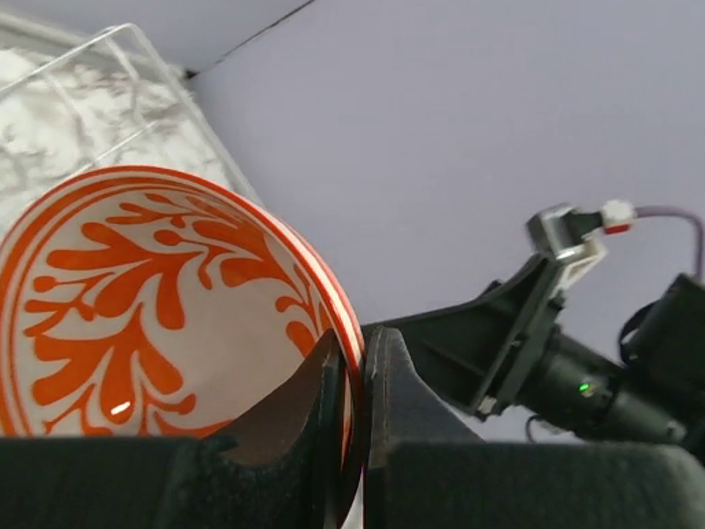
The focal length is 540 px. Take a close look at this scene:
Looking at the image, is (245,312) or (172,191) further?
(245,312)

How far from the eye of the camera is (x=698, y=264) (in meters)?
0.562

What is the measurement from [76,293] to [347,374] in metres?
0.102

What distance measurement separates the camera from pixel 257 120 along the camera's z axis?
0.767 metres

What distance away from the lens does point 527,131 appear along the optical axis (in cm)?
62.5

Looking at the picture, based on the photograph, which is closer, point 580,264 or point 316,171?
point 580,264

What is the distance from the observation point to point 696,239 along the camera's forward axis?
1.850 ft

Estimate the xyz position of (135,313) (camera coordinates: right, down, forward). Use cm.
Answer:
(-7.0, 1.6, 17.9)

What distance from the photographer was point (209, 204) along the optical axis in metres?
0.147

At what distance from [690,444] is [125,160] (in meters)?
0.567

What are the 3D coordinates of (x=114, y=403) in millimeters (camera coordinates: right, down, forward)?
(-76, 45, 177)

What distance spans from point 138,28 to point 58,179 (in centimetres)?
23.7

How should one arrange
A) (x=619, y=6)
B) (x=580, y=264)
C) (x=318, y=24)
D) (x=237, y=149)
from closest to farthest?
(x=580, y=264) < (x=619, y=6) < (x=318, y=24) < (x=237, y=149)

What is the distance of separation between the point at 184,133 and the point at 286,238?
61.8 cm

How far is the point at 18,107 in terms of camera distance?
1.612 ft

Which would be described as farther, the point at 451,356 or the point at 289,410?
the point at 451,356

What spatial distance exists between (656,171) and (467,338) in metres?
0.411

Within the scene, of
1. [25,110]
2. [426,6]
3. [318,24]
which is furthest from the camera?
[318,24]

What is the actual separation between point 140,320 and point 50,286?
0.028 m

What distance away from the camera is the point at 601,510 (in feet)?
0.099

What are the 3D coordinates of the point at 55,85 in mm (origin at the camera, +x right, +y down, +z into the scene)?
(-285, -172, 537)

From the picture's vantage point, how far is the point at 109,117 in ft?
1.925

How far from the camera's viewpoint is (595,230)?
34.4 centimetres
